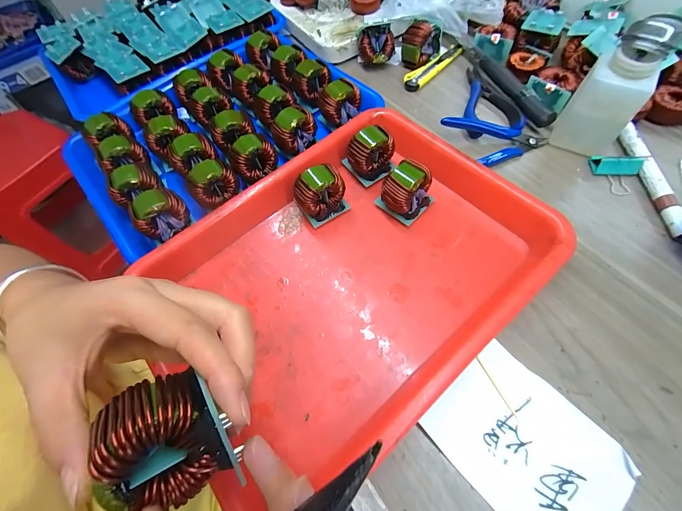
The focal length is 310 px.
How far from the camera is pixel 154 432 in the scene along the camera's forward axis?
0.364ft

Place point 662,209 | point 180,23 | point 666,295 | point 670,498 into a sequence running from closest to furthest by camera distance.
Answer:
point 670,498 → point 666,295 → point 662,209 → point 180,23

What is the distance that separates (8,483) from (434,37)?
567 millimetres

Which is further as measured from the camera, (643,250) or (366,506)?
(643,250)

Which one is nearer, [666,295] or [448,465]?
[448,465]

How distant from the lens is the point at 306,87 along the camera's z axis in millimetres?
380

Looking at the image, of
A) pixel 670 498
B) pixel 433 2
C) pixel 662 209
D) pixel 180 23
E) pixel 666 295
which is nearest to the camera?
pixel 670 498

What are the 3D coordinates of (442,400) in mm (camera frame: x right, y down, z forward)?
(78, 112, 235)

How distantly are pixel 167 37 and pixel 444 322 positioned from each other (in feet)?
1.74

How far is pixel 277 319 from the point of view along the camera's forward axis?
0.28m

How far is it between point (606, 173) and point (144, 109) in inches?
20.71

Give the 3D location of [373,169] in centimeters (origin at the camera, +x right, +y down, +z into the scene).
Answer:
(3.5, -9.3, 33.5)

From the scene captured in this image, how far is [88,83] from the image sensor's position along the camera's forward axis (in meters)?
0.48

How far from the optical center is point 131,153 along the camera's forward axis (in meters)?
0.34

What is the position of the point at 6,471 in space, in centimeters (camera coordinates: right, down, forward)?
(-16.9, 10.9, 15.5)

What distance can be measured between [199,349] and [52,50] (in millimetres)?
610

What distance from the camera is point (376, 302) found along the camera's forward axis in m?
0.28

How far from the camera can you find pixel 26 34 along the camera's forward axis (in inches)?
42.33

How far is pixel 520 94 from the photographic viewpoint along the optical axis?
370 millimetres

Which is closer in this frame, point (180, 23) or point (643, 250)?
point (643, 250)

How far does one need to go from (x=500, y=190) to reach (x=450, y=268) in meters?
0.09

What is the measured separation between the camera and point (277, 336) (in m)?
0.27

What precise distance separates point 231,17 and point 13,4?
138.6 cm
